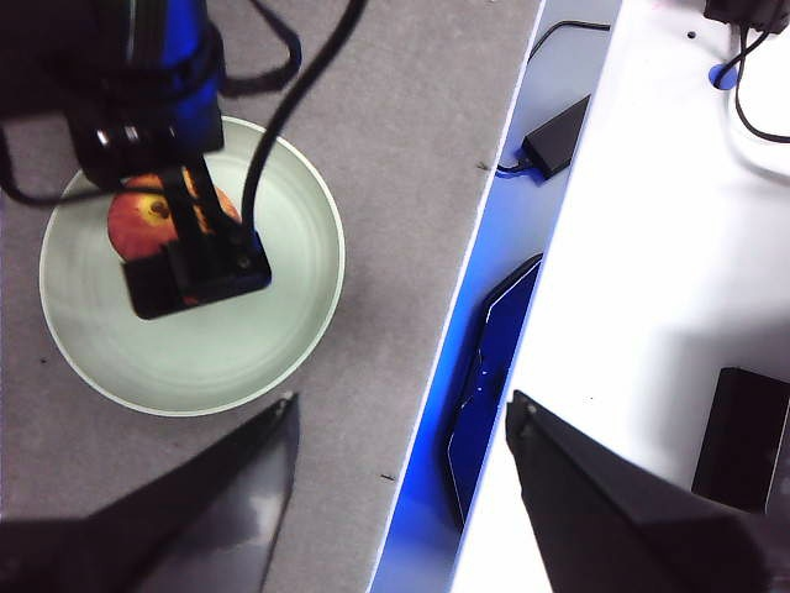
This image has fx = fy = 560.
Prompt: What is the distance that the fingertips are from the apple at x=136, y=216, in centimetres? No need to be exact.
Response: ~25 centimetres

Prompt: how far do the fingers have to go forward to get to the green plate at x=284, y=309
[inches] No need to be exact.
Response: ~9 inches

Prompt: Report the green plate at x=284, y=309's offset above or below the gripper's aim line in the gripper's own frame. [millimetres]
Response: Down: 68 millimetres

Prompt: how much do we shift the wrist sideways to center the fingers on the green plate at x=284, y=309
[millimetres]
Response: Left: 81 millimetres

